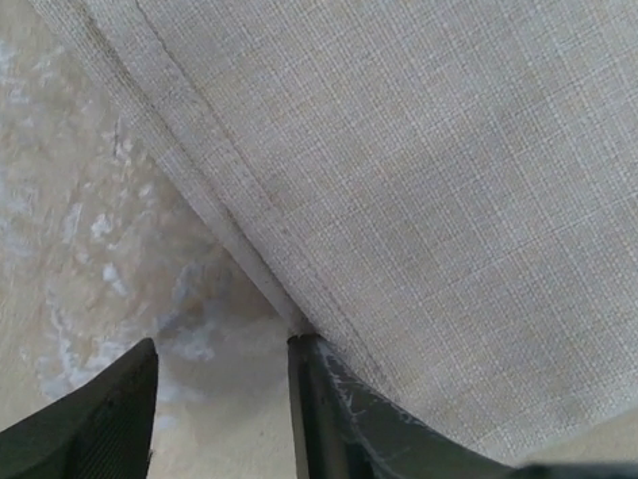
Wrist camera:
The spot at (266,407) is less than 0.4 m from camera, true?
Yep
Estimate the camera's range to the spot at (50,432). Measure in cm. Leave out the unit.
8.3
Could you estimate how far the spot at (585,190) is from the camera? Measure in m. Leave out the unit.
0.138
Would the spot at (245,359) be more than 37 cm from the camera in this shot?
Nope
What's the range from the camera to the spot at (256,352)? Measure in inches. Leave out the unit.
6.0
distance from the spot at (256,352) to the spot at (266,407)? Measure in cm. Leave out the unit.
1.8
